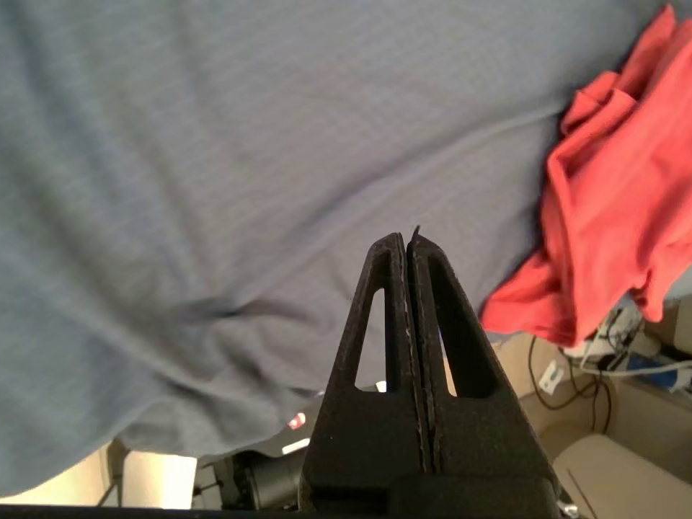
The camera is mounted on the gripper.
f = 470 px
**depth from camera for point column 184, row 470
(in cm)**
58.2 cm.

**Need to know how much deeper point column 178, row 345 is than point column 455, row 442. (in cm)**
14.2 cm.

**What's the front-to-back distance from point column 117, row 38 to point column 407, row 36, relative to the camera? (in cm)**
6.6 cm.

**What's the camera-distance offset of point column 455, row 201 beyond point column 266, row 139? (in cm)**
6.3 cm.

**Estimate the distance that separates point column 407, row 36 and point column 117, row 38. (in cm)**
13.8 cm.

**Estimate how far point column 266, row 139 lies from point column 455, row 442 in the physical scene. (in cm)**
17.4 cm.

